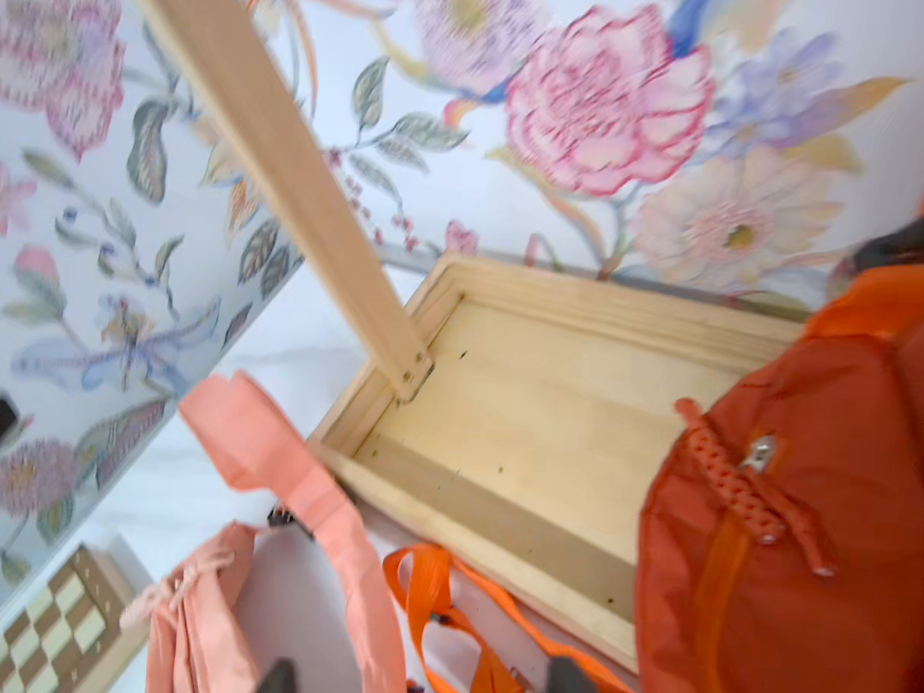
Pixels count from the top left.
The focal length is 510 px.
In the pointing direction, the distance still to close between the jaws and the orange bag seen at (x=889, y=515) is 123 millimeters.
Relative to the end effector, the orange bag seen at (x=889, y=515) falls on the right.
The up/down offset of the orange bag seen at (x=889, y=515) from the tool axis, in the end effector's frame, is 58 millimeters down.
